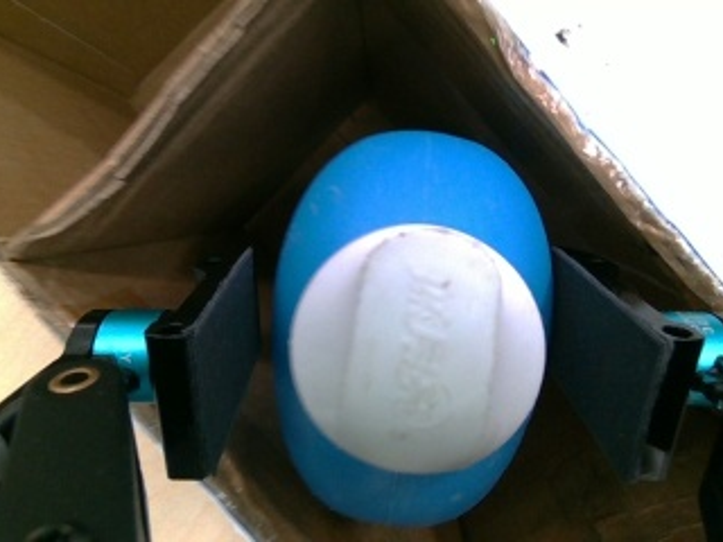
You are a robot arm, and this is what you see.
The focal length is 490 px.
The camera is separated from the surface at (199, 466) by 3 inches.
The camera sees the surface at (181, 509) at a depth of 11 inches.
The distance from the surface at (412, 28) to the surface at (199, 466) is 4 inches.
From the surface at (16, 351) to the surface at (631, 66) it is 15 inches.
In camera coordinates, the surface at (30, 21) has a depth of 7 inches.
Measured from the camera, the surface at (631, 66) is 9 inches away.
